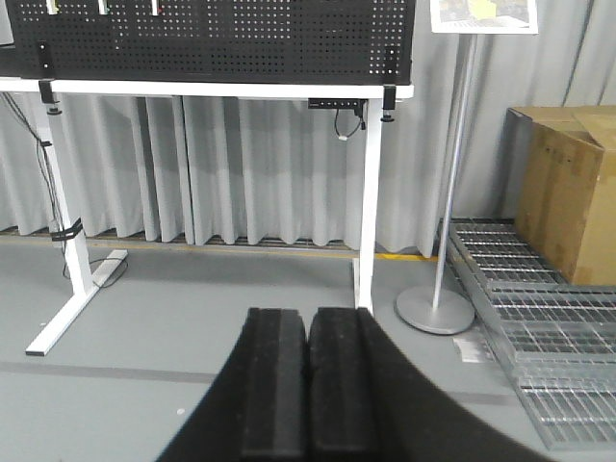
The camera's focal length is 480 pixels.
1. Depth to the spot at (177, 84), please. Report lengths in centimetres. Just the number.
122.1
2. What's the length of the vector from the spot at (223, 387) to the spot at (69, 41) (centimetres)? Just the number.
134.9
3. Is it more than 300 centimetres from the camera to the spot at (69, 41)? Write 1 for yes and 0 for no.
0
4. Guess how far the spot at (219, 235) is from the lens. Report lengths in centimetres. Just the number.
223.4
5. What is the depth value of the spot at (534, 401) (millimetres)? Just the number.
1327
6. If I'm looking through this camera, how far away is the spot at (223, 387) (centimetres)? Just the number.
8.7
